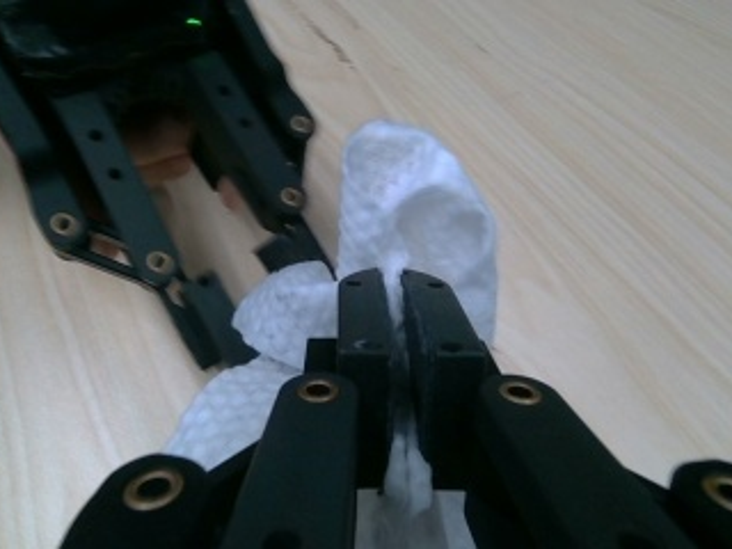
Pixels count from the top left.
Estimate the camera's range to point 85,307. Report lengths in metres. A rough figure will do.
0.19 m
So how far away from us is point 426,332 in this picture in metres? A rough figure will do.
0.08 m
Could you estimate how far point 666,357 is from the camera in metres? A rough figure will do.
0.20 m
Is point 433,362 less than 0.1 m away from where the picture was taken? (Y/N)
Y
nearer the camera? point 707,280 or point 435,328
point 435,328
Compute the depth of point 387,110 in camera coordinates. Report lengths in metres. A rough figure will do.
0.27 m
